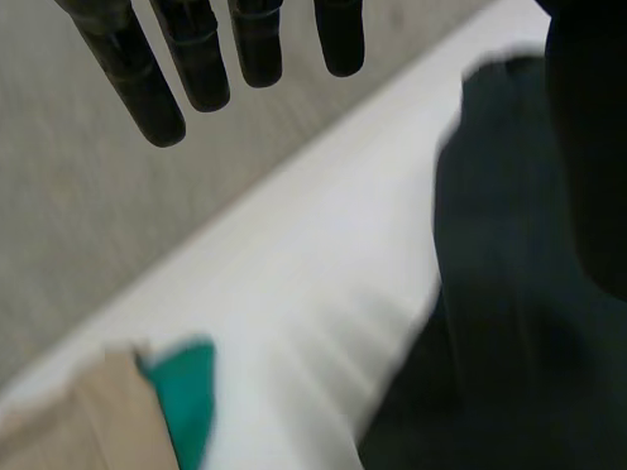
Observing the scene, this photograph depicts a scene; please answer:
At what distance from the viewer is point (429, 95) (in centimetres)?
60.5

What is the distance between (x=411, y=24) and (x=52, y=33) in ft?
1.598

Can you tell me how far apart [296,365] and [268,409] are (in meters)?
0.034

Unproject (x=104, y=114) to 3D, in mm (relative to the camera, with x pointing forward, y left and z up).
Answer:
(634, 259, 150)

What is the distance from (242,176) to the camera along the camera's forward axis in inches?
28.13

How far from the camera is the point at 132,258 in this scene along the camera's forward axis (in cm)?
68.8

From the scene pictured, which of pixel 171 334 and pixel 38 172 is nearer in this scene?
pixel 171 334

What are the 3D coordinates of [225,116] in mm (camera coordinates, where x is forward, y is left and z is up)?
(687, 119, 161)

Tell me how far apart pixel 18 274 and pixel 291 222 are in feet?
1.201

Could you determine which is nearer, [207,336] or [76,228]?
[207,336]

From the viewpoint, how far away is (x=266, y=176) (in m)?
0.727

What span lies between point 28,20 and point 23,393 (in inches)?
17.25

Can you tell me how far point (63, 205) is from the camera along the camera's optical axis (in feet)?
2.110

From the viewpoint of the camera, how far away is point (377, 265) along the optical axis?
0.376m

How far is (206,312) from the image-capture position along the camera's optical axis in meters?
0.485

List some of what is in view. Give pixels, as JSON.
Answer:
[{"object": "garment", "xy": [550, 409]}, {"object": "green cloth", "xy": [185, 391]}]

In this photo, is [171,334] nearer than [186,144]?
Yes

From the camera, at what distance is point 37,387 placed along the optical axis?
608 millimetres
